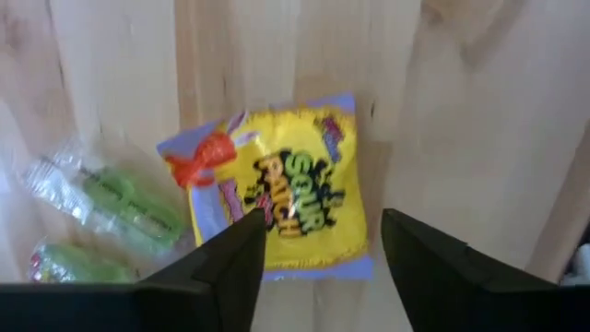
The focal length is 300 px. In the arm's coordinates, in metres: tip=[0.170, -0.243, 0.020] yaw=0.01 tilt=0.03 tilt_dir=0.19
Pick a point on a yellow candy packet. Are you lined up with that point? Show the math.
Yellow candy packet: at (267, 160)
Where the gripper would land: (321, 202)
Gap right in the picture: about -0.021 m
Gap up in the picture: about 0.018 m
Picture right, in the arm's axes = (cos(yaw), sin(yaw)) = (cos(0.01), sin(0.01)) = (1.000, 0.010)
Picture up, in the arm's axes = (-sin(yaw), cos(yaw)) = (-0.010, 1.000)
Move = gap right * picture right + gap up * picture up = -0.021 * (1.000, 0.010) + 0.018 * (-0.010, 1.000) = (-0.021, 0.018) m
Goal = tip + move = (0.170, -0.243) + (-0.021, 0.018) = (0.149, -0.225) m
Length of the move = sqrt((-0.021)^2 + 0.018^2) = 0.028 m
Lined up (within 0.02 m)? 0.028 >= 0.02, so no
